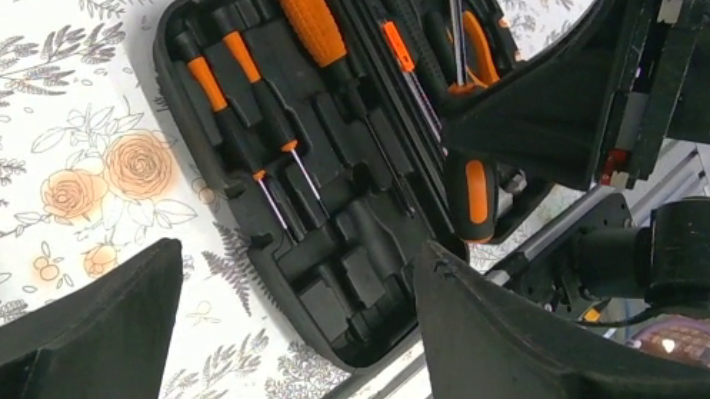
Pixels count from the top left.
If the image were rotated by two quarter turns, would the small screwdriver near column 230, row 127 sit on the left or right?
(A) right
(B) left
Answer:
(A)
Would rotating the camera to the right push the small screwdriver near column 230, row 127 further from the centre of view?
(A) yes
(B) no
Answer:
(A)
